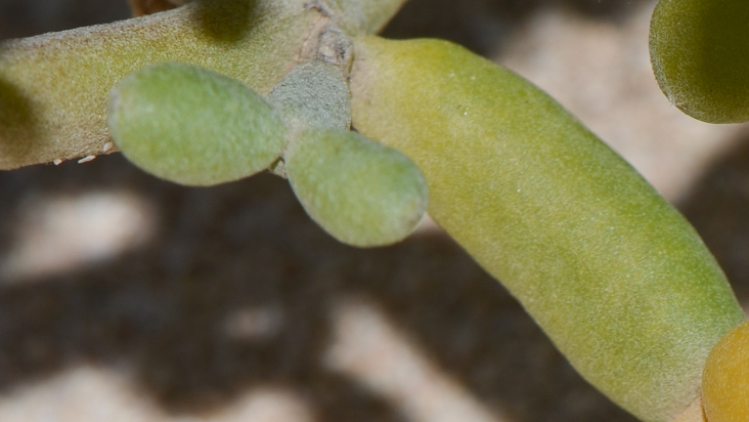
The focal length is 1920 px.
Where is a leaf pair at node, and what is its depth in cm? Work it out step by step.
Pixel: (270, 137)
Edge pixels: (113, 91), (426, 198)
Apparent size = sqrt((426 - 113)^2 + (198 - 91)^2) = 331 px
Physical size: about 1.1 cm
Distance from the camera = focal length * physical size / apparent size = 1920 * 1.1 / 331 = 6.4 cm
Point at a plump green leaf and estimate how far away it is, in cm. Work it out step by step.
Pixel: (552, 218)
Edge pixels: (371, 38), (698, 385)
Apparent size = sqrt((698 - 371)^2 + (385 - 38)^2) = 477 px
Physical size: about 1.8 cm
Distance from the camera = focal length * physical size / apparent size = 1920 * 1.8 / 477 = 7.2 cm
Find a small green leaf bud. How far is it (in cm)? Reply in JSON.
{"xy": [356, 186], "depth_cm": 6.6}
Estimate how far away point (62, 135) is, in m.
0.073
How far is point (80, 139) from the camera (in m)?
0.074
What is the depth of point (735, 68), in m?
0.071
